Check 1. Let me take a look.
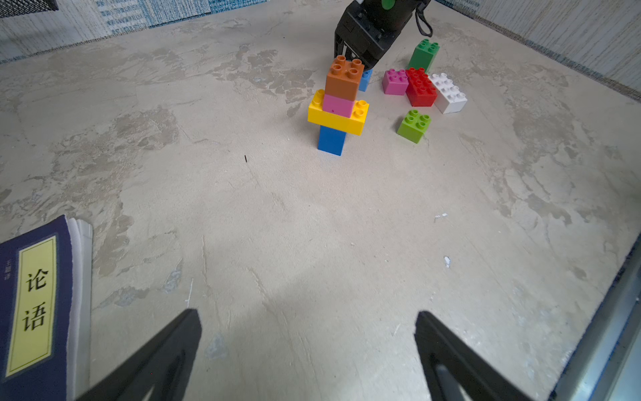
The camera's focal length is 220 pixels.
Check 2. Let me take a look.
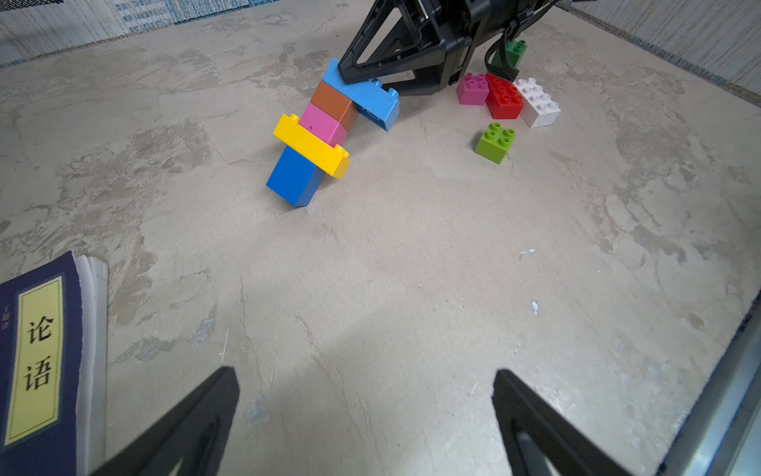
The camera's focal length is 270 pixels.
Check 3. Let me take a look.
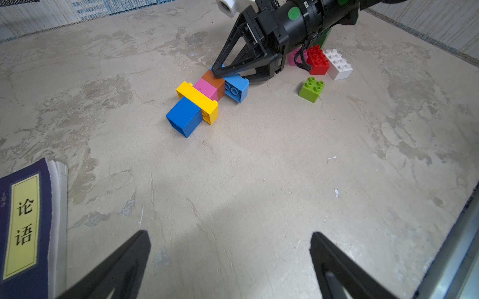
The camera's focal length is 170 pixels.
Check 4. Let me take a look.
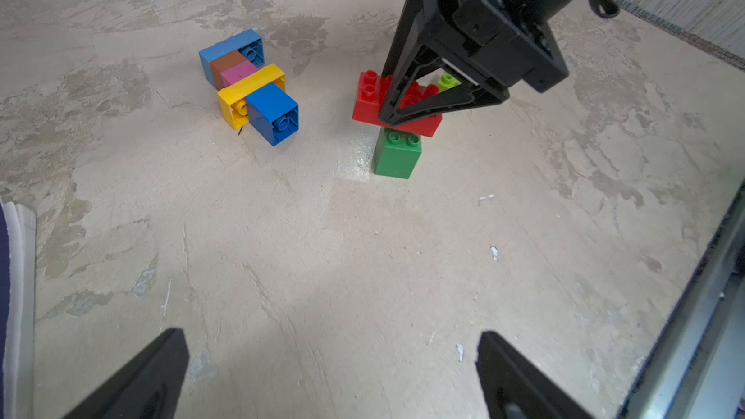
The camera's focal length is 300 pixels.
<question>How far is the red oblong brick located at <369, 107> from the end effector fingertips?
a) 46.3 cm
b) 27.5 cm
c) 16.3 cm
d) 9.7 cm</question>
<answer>c) 16.3 cm</answer>
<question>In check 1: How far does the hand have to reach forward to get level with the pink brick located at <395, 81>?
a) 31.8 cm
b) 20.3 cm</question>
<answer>a) 31.8 cm</answer>
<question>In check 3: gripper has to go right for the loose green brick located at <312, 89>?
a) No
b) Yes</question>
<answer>b) Yes</answer>
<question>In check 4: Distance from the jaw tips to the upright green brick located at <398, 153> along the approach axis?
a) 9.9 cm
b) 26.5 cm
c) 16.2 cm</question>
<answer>c) 16.2 cm</answer>
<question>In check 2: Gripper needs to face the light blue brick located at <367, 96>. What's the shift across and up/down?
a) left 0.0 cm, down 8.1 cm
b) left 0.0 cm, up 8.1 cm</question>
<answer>b) left 0.0 cm, up 8.1 cm</answer>
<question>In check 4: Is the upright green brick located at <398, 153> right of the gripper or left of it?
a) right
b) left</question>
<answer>a) right</answer>
